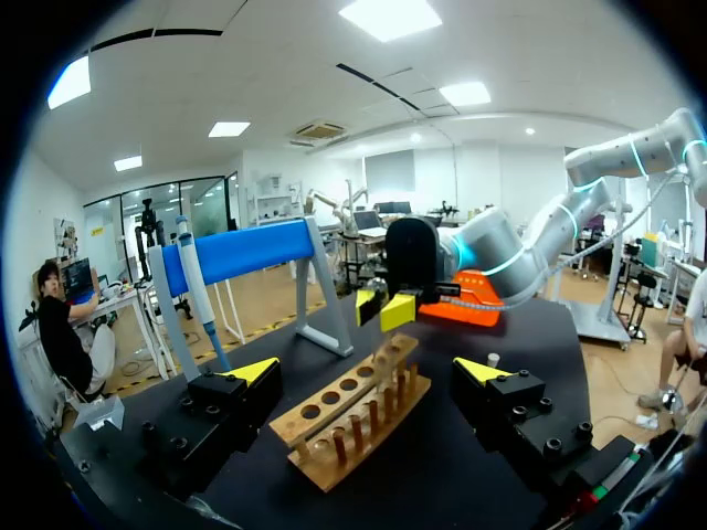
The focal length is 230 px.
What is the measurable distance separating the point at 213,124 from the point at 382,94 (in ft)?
8.115

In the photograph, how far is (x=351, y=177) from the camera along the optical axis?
5.933 m

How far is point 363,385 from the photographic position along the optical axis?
25.6cm

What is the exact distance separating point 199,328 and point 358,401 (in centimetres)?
255.9

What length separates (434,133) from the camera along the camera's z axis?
378.7cm

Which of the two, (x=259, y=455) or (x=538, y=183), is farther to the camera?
(x=538, y=183)

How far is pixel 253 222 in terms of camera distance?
4.316 meters

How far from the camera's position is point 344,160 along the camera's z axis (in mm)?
5673

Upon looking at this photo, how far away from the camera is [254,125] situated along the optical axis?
9.392ft

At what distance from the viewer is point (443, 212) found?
4.282 meters

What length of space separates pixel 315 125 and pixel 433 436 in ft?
14.158

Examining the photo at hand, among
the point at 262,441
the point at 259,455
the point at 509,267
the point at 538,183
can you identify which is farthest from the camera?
the point at 538,183

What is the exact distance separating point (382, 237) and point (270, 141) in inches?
135.90

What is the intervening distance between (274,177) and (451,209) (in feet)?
11.969

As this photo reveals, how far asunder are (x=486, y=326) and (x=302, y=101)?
10.868ft

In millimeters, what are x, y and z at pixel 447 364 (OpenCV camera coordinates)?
(155, 166, 400)

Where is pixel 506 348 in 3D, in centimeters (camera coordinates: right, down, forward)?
(30.0, 15.3, 41.8)

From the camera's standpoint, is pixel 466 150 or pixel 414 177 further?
pixel 414 177

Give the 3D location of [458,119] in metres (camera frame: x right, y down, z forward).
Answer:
(1.526, -2.559, 2.981)

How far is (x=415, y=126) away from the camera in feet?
11.404

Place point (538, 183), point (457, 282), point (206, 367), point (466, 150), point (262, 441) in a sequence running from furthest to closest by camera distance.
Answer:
point (466, 150), point (538, 183), point (457, 282), point (206, 367), point (262, 441)

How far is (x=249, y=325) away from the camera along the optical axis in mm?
2154
